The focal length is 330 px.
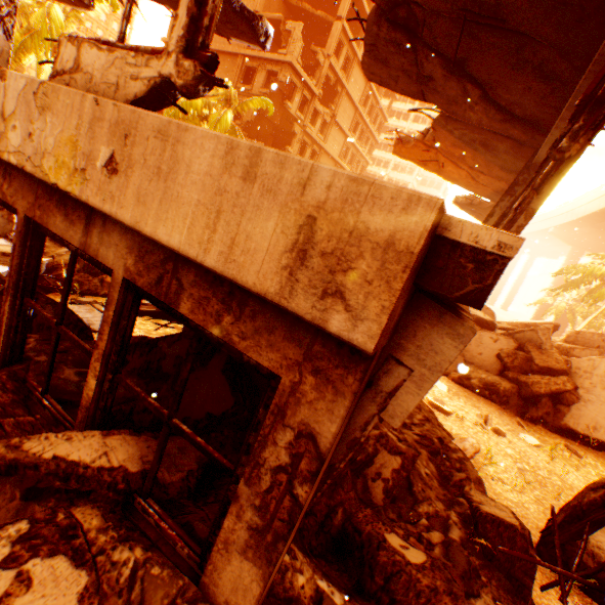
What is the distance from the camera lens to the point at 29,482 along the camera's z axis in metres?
2.02

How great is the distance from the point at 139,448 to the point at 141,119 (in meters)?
2.37

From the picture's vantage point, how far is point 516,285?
233ft

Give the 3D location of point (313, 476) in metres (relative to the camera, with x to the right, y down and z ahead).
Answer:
(0.06, 0.90, 1.70)

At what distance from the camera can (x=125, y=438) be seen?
2.53 m

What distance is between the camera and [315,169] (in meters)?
1.47

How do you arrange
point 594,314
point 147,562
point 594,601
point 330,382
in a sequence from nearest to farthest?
point 330,382 → point 147,562 → point 594,601 → point 594,314

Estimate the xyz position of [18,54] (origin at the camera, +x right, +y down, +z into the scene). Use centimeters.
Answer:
(-1294, -1130, 1455)

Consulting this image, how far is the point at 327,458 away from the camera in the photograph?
1.69m

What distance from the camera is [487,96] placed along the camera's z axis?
4.95 m

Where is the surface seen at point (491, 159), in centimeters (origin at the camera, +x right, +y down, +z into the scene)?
(407, -309, 713)

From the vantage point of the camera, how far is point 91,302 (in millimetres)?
6660

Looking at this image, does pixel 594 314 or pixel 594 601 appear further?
pixel 594 314

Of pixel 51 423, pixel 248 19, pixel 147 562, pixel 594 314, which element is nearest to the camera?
pixel 147 562

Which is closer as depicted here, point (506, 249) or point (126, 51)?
point (506, 249)

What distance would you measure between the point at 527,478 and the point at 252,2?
36693 millimetres

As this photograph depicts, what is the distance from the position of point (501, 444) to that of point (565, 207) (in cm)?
5150

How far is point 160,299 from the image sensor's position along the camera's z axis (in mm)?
2111

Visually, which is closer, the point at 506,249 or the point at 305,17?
the point at 506,249

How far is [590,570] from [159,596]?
3.73 m

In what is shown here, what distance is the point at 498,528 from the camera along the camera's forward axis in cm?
370

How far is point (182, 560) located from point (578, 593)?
4.85m

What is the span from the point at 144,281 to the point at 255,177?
3.61ft
